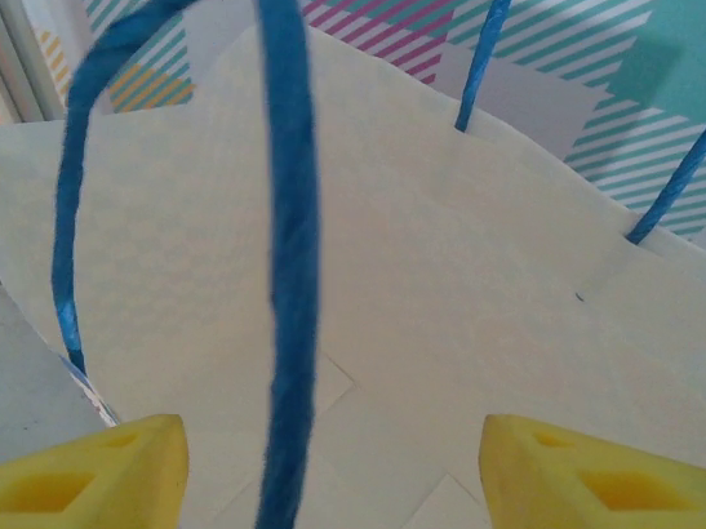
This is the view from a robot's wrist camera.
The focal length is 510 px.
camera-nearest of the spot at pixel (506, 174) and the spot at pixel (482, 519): the spot at pixel (506, 174)
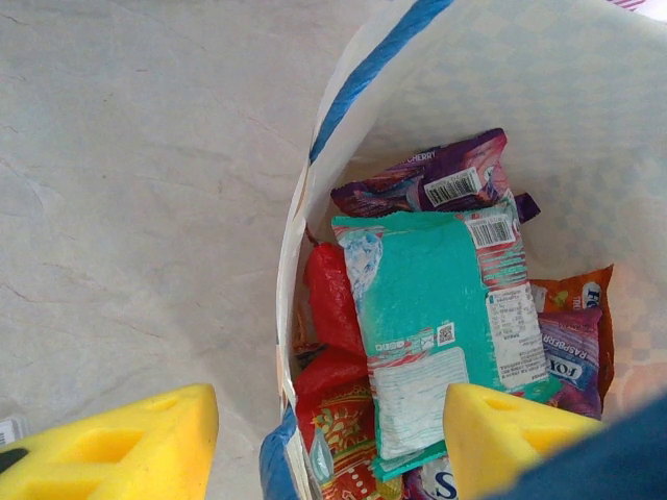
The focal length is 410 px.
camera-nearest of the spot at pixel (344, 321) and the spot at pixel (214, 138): the spot at pixel (344, 321)
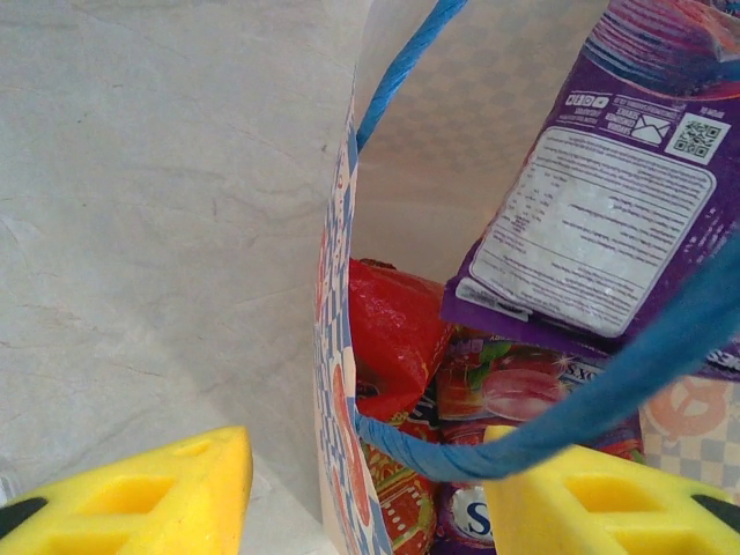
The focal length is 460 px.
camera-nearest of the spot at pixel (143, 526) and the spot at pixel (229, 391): the spot at pixel (143, 526)
